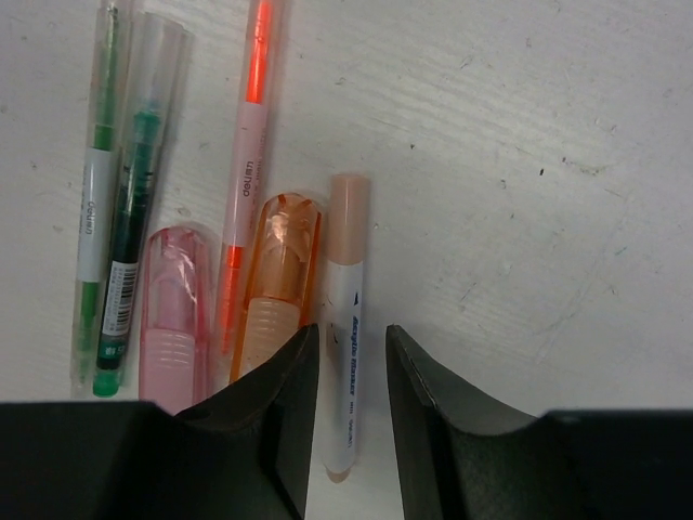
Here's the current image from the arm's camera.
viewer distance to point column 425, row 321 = 16cm
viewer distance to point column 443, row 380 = 9cm
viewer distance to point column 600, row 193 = 15cm
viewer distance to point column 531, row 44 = 14cm
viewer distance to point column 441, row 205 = 15cm
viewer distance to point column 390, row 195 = 15cm
